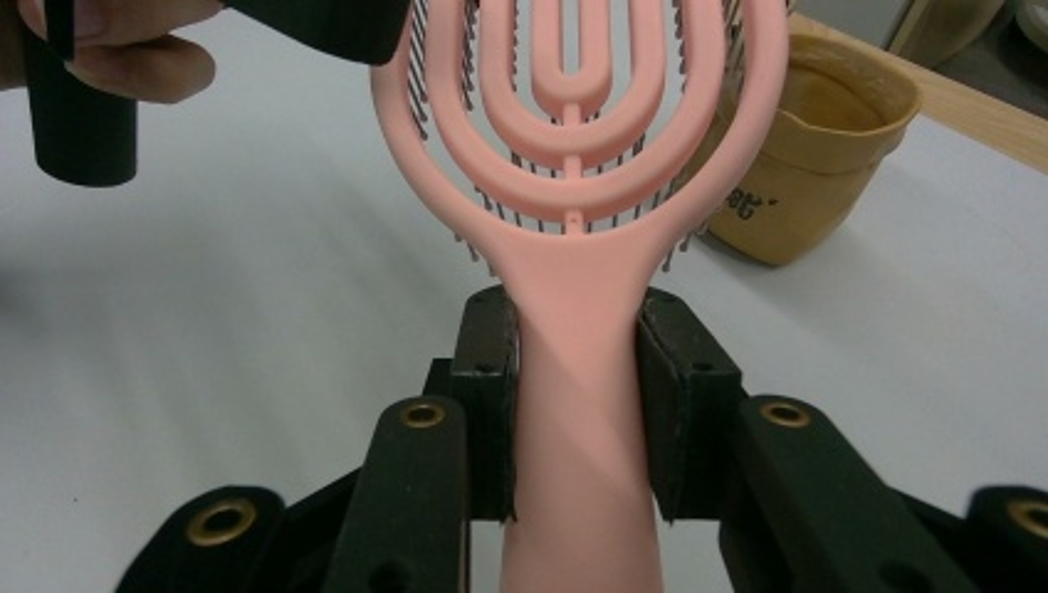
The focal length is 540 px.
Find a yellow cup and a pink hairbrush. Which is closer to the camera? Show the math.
Yellow cup: at (849, 105), depth ≈ 24.2 cm
Pink hairbrush: at (562, 159), depth ≈ 8.7 cm
Depths: 8.7 < 24.2
Closer to the camera: pink hairbrush
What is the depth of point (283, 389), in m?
0.221
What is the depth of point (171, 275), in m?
0.258
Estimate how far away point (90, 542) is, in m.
0.184
